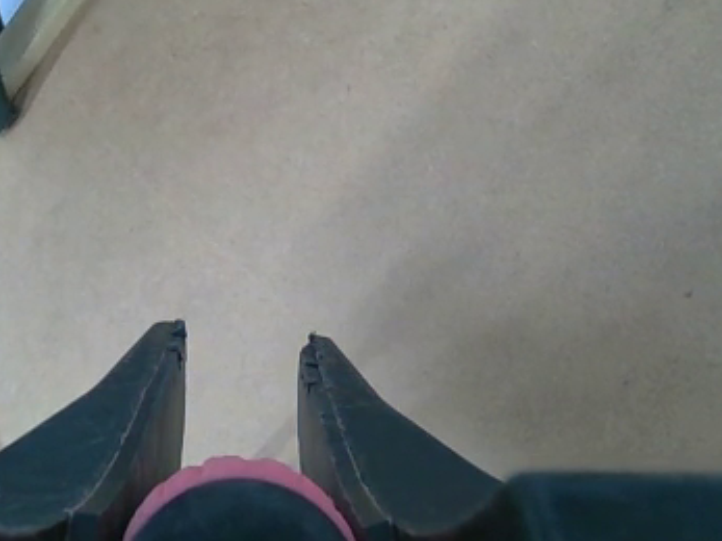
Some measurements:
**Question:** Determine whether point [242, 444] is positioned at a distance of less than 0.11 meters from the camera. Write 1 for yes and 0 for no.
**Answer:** 0

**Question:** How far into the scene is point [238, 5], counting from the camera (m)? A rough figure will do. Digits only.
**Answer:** 0.22

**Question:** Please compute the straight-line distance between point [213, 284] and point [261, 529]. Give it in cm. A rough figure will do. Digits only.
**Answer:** 15

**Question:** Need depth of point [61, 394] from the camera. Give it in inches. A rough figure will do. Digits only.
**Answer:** 10

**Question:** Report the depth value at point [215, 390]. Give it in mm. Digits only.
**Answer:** 216

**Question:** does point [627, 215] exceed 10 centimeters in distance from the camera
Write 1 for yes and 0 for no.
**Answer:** 1

